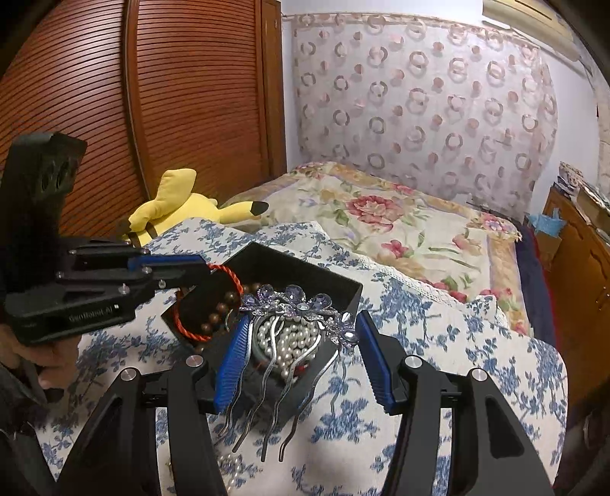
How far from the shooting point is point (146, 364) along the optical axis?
187 millimetres

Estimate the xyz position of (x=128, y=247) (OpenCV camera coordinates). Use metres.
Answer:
(-0.139, -0.008, 0.148)

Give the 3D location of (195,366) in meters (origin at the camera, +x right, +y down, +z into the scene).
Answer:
(-0.039, 0.039, 0.071)

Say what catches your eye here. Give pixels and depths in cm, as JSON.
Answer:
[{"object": "silver hair comb", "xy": [295, 305], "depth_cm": 11.6}, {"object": "yellow plush toy", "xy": [179, 206], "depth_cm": 60.5}, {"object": "black box", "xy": [343, 284], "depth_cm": 20.3}, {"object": "wooden slatted door", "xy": [190, 95], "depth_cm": 70.2}]

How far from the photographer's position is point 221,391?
0.221 ft

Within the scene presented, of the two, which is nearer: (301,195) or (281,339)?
(281,339)

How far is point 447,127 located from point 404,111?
364mm

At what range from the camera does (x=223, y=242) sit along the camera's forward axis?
352 millimetres

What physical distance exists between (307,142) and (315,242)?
5.729 ft

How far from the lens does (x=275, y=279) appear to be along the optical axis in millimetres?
248

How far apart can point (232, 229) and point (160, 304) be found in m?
0.173

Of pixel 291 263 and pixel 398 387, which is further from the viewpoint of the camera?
pixel 291 263

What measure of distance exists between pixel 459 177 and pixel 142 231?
2042mm

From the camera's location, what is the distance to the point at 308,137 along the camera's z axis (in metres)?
2.029

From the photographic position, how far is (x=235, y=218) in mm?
691

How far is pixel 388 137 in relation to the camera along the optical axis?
1.661 metres

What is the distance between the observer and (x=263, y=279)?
258mm

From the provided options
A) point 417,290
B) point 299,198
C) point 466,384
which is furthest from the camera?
point 299,198
